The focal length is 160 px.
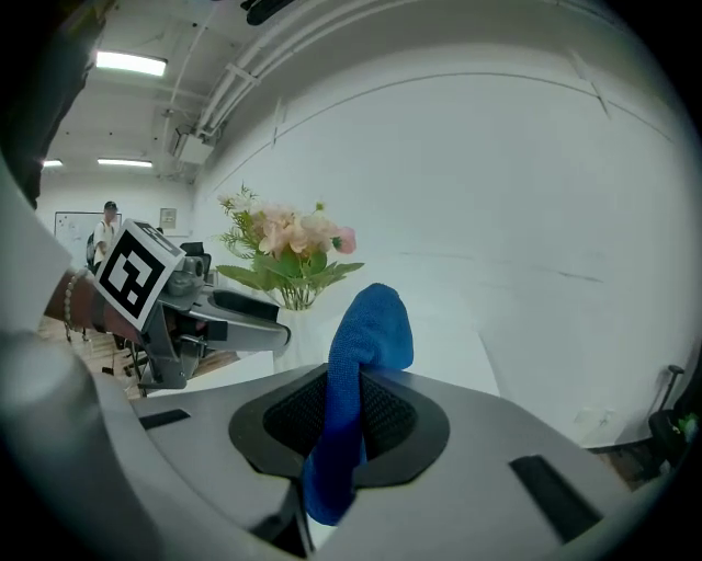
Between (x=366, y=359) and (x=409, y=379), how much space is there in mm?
28

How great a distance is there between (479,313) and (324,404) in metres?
0.78

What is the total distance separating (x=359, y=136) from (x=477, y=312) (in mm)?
1174

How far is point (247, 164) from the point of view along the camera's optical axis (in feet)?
5.34

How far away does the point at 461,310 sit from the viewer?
64.3 cm

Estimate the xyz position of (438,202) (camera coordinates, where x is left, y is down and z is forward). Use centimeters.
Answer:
(-41.0, -35.1, 66.1)

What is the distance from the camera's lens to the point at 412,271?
75.4cm

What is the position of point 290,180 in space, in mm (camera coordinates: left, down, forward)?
(479, -818, 1211)

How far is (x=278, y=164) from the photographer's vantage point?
1298 millimetres

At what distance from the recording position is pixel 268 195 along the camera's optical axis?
4.535 feet

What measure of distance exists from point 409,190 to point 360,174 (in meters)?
0.32

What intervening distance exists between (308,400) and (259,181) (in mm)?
1987

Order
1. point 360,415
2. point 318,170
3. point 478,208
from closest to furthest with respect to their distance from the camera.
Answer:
point 360,415
point 478,208
point 318,170

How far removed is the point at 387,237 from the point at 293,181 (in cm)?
94.8

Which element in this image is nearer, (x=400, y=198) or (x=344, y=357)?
(x=344, y=357)

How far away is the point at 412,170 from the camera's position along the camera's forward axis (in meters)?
0.70

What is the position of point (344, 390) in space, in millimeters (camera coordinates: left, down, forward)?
(2, 67, 89)

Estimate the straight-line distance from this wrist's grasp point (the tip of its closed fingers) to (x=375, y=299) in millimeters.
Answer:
47

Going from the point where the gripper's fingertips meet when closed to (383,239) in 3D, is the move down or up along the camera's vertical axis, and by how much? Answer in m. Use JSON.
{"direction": "up", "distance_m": 0.255}

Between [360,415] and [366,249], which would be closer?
[360,415]

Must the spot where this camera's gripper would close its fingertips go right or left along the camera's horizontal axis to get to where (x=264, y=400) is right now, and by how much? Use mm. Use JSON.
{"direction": "left", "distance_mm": 27}

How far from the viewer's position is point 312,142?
106.3 cm

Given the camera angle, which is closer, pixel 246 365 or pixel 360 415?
pixel 360 415

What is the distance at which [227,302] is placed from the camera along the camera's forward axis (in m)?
0.18

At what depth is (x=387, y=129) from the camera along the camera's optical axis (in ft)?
2.44

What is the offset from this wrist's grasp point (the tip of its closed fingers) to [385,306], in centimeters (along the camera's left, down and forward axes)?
(-3.2, -3.5, 0.1)

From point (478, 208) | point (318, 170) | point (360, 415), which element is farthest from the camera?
point (318, 170)
